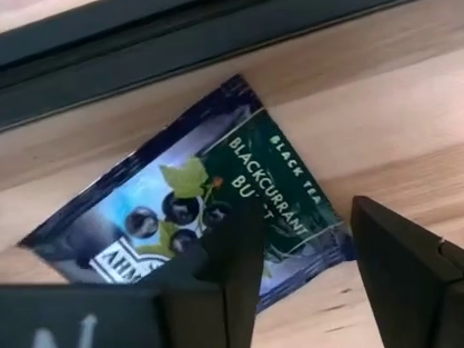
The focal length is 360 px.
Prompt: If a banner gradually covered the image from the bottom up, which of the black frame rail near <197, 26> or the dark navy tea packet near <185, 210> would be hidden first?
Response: the dark navy tea packet

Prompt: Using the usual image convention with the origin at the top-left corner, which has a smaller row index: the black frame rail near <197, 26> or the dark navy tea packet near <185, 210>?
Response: the black frame rail

